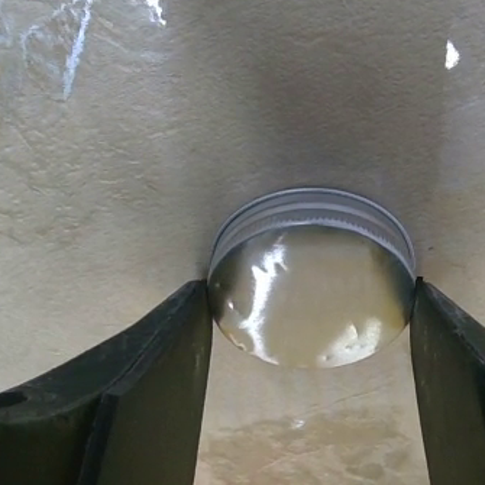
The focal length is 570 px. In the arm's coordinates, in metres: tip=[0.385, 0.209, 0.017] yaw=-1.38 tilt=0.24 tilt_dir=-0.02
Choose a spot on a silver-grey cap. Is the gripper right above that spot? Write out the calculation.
Silver-grey cap: at (311, 274)
Where the gripper would land: (311, 289)
Error right in the picture ≈ 0.000 m
Error up in the picture ≈ 0.011 m
Picture right, in the arm's axes = (cos(yaw), sin(yaw)) = (cos(-1.38), sin(-1.38)) = (0.190, -0.982)
Picture up, in the arm's axes = (-sin(yaw), cos(yaw)) = (0.982, 0.190)
Move = error right * picture right + error up * picture up = 0.000 * (0.190, -0.982) + 0.011 * (0.982, 0.190) = (0.011, 0.002) m
Goal = tip + move = (0.385, 0.209) + (0.011, 0.002) = (0.396, 0.211) m
Distance to move = sqrt(0.011^2 + 0.002^2) = 0.011 m
Lined up (within 0.02 m)? 0.011 < 0.02, so yes
